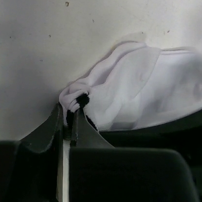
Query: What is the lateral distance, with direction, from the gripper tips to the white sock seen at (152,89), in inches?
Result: Maybe 3.5 inches right.
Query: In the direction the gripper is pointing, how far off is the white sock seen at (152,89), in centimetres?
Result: Roughly 5.4 centimetres ahead of the tips.
